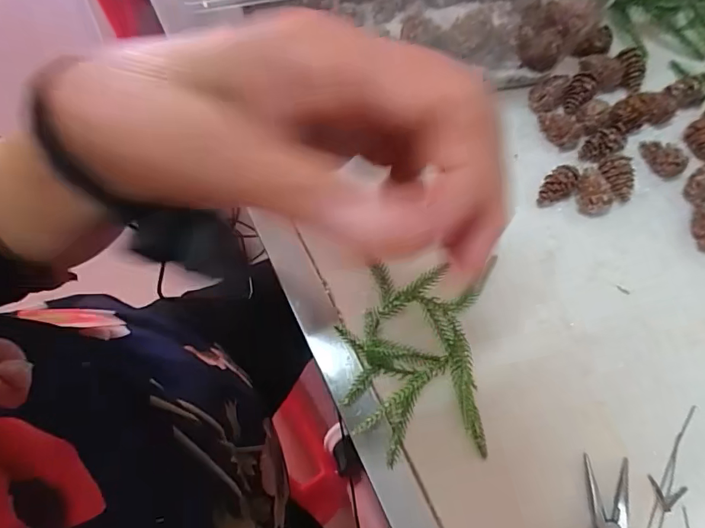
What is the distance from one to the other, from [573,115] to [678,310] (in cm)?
16.5

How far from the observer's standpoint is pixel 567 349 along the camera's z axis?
0.323 metres

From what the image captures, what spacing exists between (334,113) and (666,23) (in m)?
0.413

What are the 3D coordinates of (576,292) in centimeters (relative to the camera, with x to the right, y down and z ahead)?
(16.5, 2.1, 33.5)

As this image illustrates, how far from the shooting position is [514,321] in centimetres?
32.9

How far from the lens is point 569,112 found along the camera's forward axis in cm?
36.2

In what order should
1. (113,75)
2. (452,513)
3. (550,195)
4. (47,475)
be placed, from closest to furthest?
(113,75) < (47,475) < (452,513) < (550,195)

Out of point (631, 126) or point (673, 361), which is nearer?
point (673, 361)

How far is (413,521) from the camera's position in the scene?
292 millimetres

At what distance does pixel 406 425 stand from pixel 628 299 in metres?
0.188

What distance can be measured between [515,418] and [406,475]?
8.3 cm

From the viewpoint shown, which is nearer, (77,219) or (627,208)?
(77,219)

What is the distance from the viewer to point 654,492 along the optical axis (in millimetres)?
291

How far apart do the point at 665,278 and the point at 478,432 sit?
0.598 feet

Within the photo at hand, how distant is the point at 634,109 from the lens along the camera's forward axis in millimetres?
343

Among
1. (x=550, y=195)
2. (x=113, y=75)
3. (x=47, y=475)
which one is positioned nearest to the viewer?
(x=113, y=75)

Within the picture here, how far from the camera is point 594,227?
13.62 inches

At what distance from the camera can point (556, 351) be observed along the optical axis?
323 millimetres

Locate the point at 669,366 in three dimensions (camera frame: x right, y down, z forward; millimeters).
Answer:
(222, 71, 317)

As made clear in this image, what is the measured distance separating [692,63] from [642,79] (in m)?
0.058

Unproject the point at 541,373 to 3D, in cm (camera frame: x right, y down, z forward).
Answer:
(13.3, 7.7, 31.9)

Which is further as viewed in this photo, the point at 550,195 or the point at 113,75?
the point at 550,195

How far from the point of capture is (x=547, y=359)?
32.2cm
